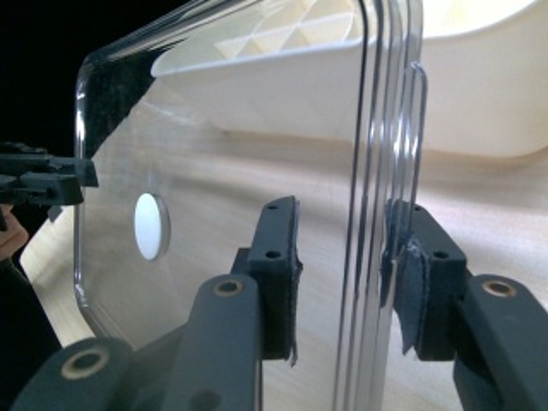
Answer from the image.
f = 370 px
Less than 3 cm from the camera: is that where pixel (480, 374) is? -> no
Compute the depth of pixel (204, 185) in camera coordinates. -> 31.2 cm or so.
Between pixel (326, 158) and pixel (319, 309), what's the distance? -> Close to 9.8 cm.
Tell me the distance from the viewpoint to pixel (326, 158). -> About 23.4 cm.
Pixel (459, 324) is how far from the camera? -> 7.0 cm or so.
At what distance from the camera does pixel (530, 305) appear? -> Around 6.2 cm.
